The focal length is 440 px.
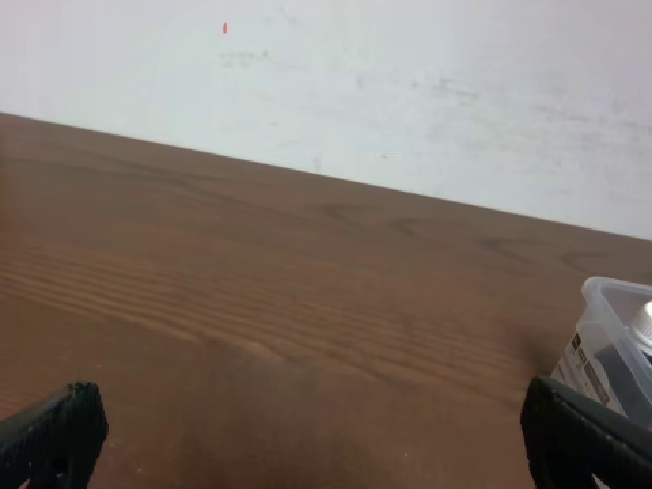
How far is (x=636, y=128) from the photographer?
1.821 feet

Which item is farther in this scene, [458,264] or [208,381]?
[458,264]

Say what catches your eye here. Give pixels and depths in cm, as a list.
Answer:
- white wall (409, 95): 56.2 cm

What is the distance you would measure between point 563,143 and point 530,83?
9.1 centimetres

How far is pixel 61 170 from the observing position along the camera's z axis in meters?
0.511

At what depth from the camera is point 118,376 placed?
28.6 cm

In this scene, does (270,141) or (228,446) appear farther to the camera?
(270,141)

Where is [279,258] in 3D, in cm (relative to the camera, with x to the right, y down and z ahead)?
(-4.7, 1.4, 43.7)

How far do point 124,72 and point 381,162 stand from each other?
1.217ft

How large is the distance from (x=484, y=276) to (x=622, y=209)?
0.279 meters

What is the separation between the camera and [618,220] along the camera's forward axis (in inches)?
24.37

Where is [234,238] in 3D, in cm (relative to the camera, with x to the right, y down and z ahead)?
(-9.6, -0.6, 45.4)

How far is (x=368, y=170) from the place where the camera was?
2.030ft

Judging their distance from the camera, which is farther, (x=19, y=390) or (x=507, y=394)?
(x=507, y=394)

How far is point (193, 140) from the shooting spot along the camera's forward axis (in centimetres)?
62.3

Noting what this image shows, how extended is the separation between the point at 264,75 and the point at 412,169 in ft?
0.765

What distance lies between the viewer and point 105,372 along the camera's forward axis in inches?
11.31

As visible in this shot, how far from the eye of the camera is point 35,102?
618mm
